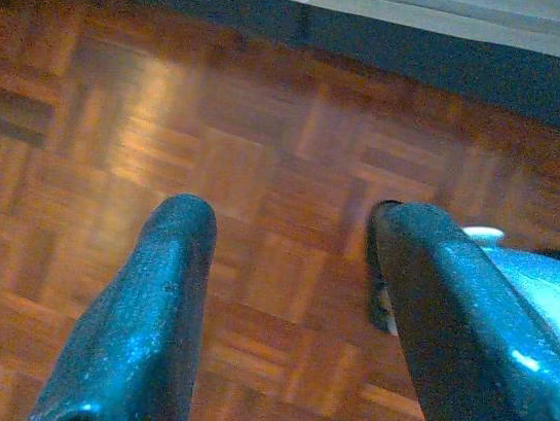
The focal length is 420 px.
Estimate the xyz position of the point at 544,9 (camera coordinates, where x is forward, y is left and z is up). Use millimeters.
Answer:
(358, -230, 174)

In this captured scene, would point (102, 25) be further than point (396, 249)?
Yes

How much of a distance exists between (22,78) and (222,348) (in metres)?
0.547

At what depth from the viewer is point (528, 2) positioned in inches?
14.00

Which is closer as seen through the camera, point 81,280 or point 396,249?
point 396,249

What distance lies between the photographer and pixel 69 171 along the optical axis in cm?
65.8

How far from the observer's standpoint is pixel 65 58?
646 millimetres

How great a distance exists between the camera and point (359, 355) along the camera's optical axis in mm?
674

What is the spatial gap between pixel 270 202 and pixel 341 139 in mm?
150

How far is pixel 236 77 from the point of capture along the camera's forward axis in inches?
25.54

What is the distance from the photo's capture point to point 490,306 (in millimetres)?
63

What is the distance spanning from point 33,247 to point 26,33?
35.0 centimetres

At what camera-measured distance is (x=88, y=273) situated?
673 mm

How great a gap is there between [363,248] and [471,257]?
1.980 feet

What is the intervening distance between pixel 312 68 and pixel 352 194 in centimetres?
20.9

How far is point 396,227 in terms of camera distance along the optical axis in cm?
9.7

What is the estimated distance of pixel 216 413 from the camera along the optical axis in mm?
679

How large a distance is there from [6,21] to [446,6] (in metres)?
0.665

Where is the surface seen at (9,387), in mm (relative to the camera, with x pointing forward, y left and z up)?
(692, 460, -301)

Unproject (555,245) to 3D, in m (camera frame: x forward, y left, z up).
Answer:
(0.664, -0.435, -0.055)

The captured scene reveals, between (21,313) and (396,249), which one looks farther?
(21,313)
